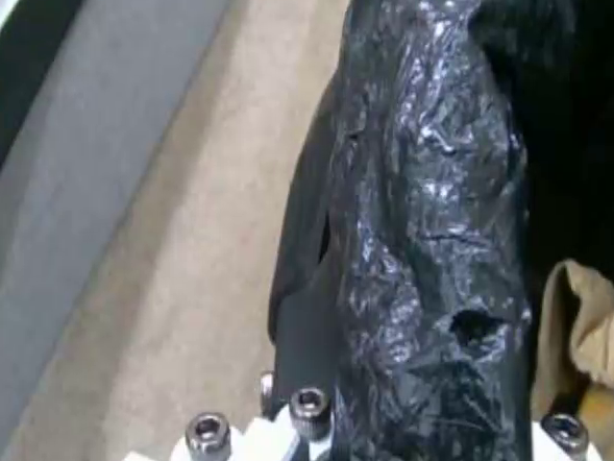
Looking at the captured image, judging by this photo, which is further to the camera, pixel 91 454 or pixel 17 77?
pixel 91 454

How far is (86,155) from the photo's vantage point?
1.812ft

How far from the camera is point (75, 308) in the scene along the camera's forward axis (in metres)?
0.581

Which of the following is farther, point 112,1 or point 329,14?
point 329,14

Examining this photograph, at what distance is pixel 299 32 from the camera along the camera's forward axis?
27.66 inches

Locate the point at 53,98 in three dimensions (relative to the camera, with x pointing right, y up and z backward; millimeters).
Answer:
(-245, 95, -499)

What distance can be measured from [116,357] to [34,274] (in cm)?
10.3

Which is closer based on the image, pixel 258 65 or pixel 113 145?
pixel 113 145

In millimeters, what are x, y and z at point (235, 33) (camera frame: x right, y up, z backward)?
(-101, 206, -731)

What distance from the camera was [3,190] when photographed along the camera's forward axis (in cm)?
46.9

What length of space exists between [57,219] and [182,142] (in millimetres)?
181

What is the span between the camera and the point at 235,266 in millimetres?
563

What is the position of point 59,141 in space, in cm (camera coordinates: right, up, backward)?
(-24.8, 6.7, -51.7)

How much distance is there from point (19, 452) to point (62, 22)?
1.083 ft

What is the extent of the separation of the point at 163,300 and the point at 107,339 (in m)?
0.068

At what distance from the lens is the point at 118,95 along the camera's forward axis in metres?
0.581

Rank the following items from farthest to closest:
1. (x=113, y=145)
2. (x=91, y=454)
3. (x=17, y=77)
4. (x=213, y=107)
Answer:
(x=213, y=107) > (x=113, y=145) > (x=91, y=454) > (x=17, y=77)

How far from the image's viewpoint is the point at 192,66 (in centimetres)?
69.9

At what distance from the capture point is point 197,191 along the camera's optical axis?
62.1 centimetres

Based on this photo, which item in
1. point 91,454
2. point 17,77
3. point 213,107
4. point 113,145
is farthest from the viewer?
point 213,107

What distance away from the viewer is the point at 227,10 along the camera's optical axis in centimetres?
75.1

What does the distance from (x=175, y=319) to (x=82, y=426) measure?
125 mm

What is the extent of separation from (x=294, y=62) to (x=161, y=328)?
12.25 inches
